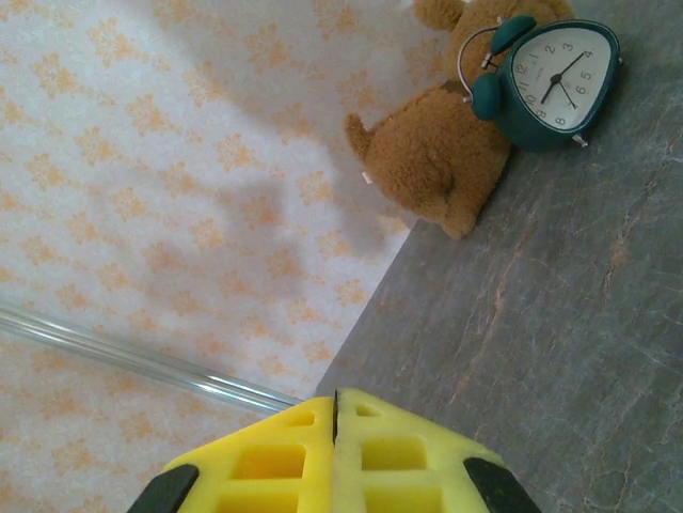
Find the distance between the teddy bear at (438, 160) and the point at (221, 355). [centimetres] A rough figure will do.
around 56 centimetres
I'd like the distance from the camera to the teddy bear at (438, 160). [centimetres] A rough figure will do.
around 40 centimetres
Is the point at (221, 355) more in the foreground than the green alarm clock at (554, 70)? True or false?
false
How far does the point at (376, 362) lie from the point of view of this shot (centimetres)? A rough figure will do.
around 57 centimetres
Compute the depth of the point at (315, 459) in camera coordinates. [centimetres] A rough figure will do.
around 6 centimetres
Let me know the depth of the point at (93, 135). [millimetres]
around 577 millimetres
